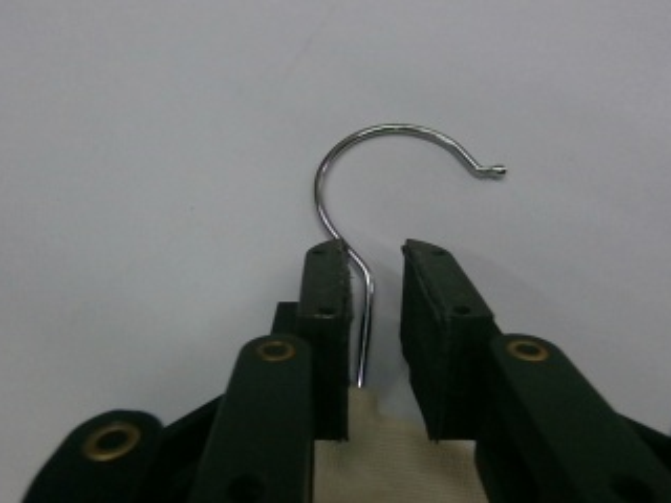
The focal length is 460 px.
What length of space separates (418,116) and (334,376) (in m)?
0.098

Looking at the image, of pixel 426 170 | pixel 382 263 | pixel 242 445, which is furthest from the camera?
pixel 426 170

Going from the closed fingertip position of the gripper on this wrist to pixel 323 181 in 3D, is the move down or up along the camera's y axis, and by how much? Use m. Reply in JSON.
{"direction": "up", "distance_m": 0.028}

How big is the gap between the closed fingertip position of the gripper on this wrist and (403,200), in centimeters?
3.1

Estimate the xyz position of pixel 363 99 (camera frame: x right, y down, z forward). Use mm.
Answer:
(10, -51, 154)

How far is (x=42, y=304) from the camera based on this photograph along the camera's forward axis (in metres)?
0.137

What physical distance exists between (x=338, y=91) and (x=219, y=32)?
65 mm

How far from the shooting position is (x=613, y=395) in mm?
100

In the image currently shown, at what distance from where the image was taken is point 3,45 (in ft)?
0.680

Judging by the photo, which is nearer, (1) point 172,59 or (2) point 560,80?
(2) point 560,80

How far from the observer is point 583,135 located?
0.133 metres

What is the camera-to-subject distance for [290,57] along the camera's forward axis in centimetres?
17.0

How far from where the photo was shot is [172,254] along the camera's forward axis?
0.451ft

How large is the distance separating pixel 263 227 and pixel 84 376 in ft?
0.208

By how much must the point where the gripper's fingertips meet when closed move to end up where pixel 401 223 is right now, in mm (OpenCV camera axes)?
(9, -14, 13)

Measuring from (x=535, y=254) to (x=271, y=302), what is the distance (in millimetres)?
71

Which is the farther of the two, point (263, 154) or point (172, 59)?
point (172, 59)

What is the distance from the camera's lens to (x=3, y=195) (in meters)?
0.162

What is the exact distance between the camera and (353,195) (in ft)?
0.447

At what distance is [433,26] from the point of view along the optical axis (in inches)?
6.49

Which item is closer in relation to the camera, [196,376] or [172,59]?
[196,376]

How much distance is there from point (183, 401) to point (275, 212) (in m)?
0.060

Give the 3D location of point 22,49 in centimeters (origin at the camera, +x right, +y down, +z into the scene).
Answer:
(-14.0, -9.1, 20.3)

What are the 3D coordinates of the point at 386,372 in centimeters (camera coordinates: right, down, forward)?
(1.1, 2.5, 9.4)

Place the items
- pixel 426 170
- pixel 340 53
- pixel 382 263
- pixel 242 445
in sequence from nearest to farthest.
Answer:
pixel 242 445
pixel 382 263
pixel 426 170
pixel 340 53

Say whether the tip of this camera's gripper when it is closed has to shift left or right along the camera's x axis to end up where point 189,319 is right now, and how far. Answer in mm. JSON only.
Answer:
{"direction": "left", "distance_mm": 49}

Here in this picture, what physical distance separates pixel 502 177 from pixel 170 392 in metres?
0.107
